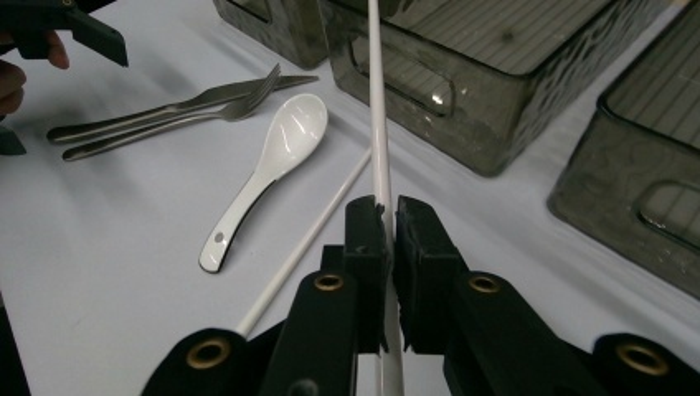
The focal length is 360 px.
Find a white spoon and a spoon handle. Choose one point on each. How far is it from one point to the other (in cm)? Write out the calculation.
White spoon: pixel (299, 121), depth ≈ 24.9 cm
Spoon handle: pixel (217, 245), depth ≈ 21.0 cm
Difference in the image plane ≈ 9.2 cm
Depth difference = 24.9 - 21.0 = 3.9 cm
Total distance = √(difference in the image plane² + depth difference²) = √(9.2² + 3.9²) = 10.0 cm
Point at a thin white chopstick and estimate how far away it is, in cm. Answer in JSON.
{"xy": [302, 248], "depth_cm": 21.2}
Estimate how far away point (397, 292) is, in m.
0.09
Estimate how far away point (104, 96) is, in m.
0.33
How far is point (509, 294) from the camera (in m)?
0.06
